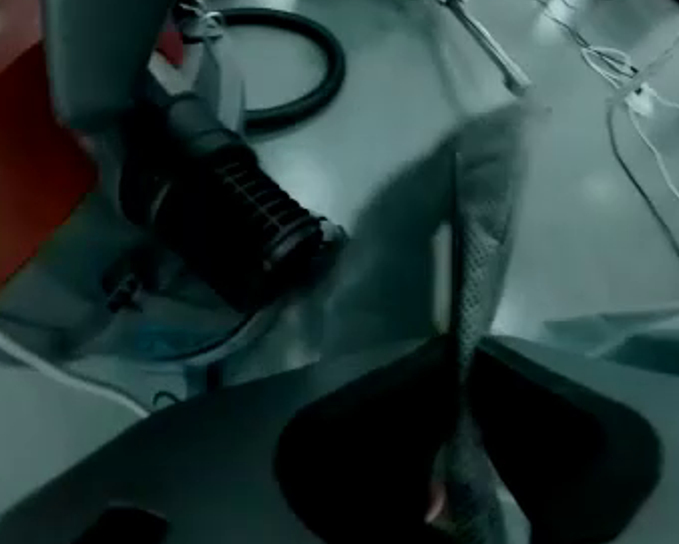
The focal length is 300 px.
The surface at x=673, y=193 and the black hose @ x=334, y=61 are 106.3 centimeters apart.
The camera's distance to the black hose @ x=334, y=61 comes out to 59.3 centimeters.
The surface at x=667, y=165 appears at a camera distance of 54.6 centimeters.
Of the surface at x=561, y=33 and the surface at x=673, y=193, the one nearer the lens is the surface at x=673, y=193.
